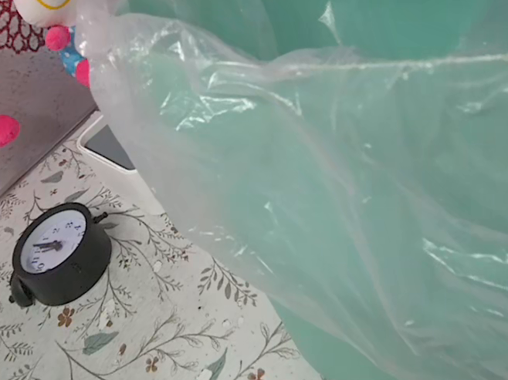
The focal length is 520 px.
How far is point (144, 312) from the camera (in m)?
0.443
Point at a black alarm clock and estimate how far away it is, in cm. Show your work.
Position in the image: (62, 249)
Endpoints: (60, 205), (60, 304)
Size in the image = 304 - 205 = 99 px
Physical size ≈ 9.2 cm
Depth = focal length · physical size / size in the image = 520 · 9.2 / 99 = 48.3 cm
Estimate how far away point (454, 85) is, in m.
0.121
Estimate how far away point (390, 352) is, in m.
0.188
